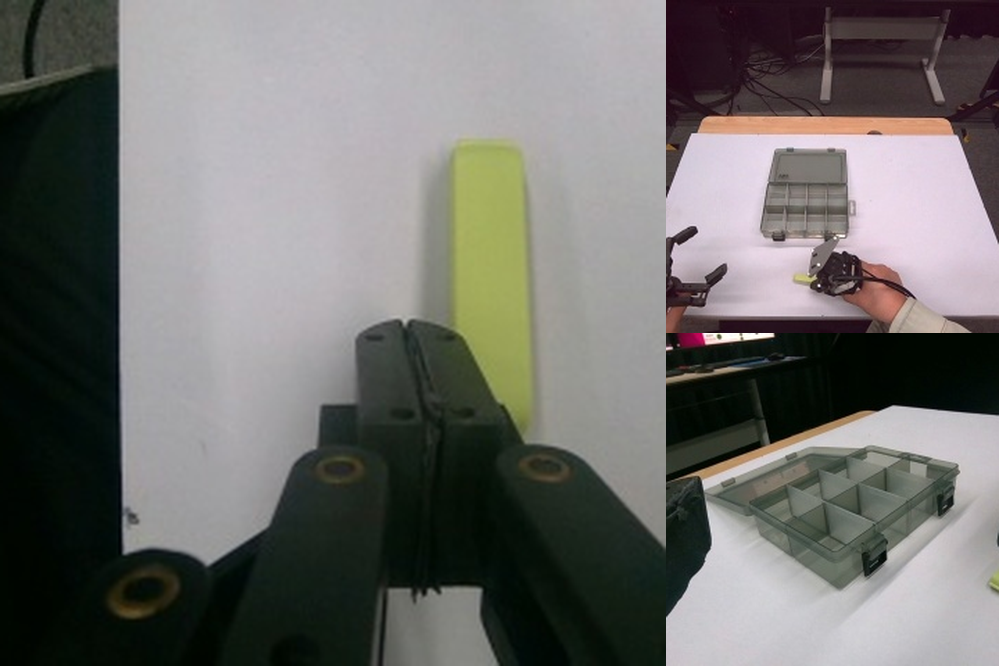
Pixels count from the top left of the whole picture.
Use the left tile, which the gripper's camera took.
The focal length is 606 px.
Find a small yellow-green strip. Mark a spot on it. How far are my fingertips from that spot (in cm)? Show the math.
Where the fingertips would meet: pixel (399, 367), depth ≈ 11.2 cm
Small yellow-green strip: pixel (489, 262), depth ≈ 11.0 cm
Ahead = object depth − fingertip depth = 11.0 − 11.2 = -0.2 cm
Right of the fingertips ≈ 1.6 cm
Down from the fingertips ≈ -1.9 cm
Distance = √(ahead² + right² + down²) = √((-0.2)² + 1.6² + (-1.9)²) = 2.5 cm
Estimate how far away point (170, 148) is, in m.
0.129
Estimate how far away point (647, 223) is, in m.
0.118
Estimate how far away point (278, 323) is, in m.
0.118
